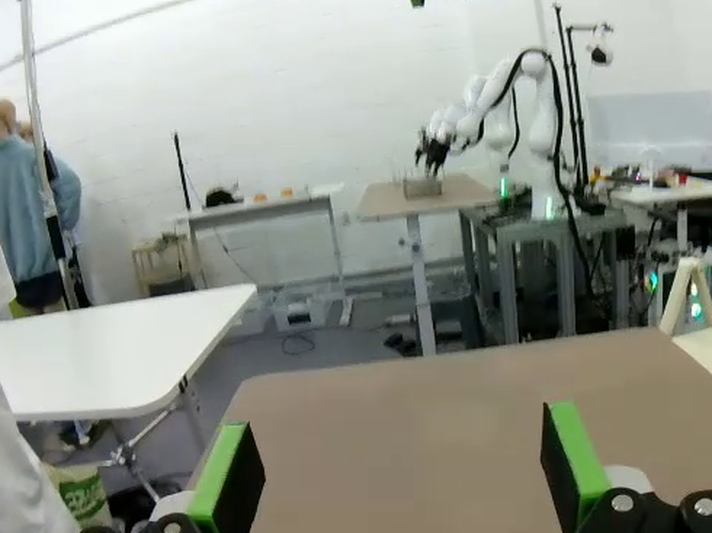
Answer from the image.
Comparing the spot at pixel 507,140 and the spot at pixel 199,189, the smaller distance from the camera belongs to the spot at pixel 507,140.
The actual distance between the spot at pixel 612,44 and the spot at pixel 531,135 is close to 2.74 m.
A straight line from the spot at pixel 57,475 to the spot at pixel 390,336 would be 2.31 m long.
Measured from the camera, the spot at pixel 531,135 is 2.20 m away.
Along the camera's viewing axis, the spot at pixel 390,336 is 3.34 m out.
